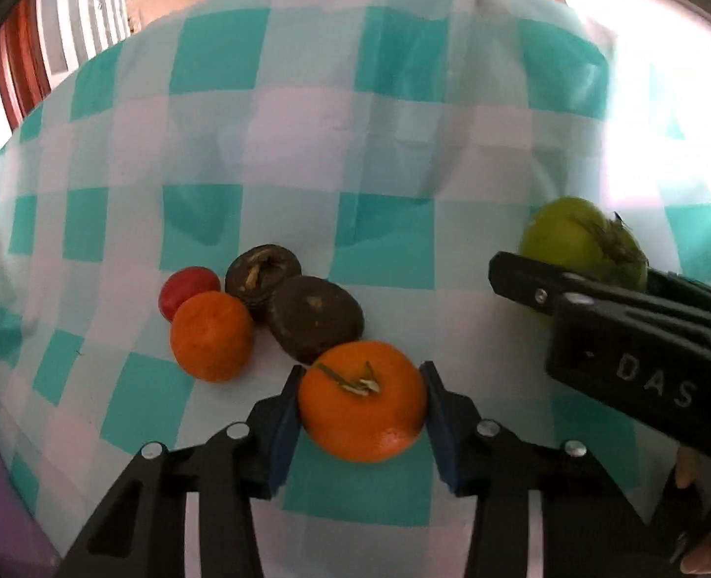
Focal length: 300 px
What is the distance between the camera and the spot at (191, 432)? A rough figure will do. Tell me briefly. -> The camera is 11cm from the spot at (191, 432).
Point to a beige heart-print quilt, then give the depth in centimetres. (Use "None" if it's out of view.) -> None
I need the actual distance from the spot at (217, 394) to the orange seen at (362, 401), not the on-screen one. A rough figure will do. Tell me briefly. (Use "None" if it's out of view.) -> The distance is about 8cm.
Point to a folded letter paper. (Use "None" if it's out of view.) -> None
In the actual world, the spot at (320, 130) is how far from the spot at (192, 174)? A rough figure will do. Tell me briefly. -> Close to 8cm.
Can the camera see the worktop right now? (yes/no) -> Yes
